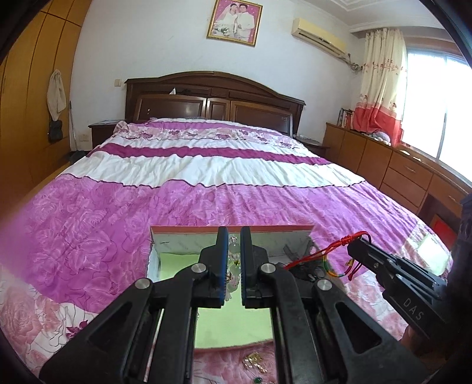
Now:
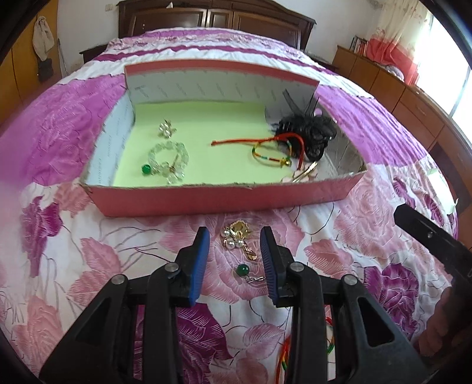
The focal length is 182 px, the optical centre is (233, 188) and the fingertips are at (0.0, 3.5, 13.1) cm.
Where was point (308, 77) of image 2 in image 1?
[304, 225]
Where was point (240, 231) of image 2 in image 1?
[255, 357]
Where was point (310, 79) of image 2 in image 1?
[306, 226]
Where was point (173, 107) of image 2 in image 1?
[192, 257]
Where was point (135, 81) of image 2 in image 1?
[161, 238]
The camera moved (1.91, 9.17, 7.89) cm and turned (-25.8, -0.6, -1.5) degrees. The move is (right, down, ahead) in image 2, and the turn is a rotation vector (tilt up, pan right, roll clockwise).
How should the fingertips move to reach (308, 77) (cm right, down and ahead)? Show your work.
Same point in image 1: (304, 225)
Lens distortion: too large to triangulate
Depth by eye ≈ 20.6 cm
Right of the camera ≈ 10.7 cm
Down from the camera ≈ -15.7 cm
From the fingertips = (right, down, depth) - fingertips = (10.7, -15.7, 20.6) - (0.0, 3.5, 13.1) = (10.7, -19.2, 7.5) cm
Would the fingertips close on that exact spot? no
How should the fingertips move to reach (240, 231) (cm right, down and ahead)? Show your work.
Same point in image 1: (255, 357)
Lens distortion: too large to triangulate
Depth by eye ≈ 15.2 cm
Right of the camera ≈ 0.7 cm
Down from the camera ≈ 3.7 cm
From the fingertips = (right, down, depth) - fingertips = (0.7, 3.7, 15.2) - (0.0, 3.5, 13.1) = (0.7, 0.2, 2.1) cm
Would the fingertips close on that exact spot? no
